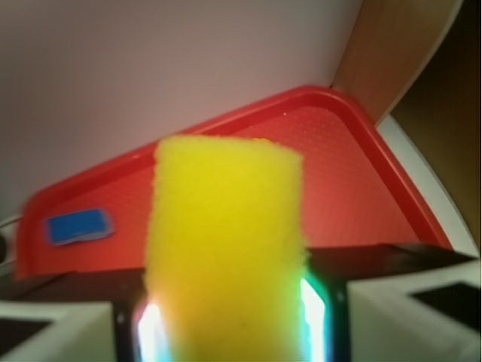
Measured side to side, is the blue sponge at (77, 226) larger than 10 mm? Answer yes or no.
yes

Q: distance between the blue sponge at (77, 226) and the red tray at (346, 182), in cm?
The segment joining the blue sponge at (77, 226) and the red tray at (346, 182) has a length of 28.0 cm.

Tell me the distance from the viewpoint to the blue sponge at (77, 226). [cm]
From the viewpoint of this photo, the blue sponge at (77, 226) is 25.1 cm away.

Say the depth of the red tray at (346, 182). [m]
The camera sees the red tray at (346, 182) at a depth of 0.249 m.

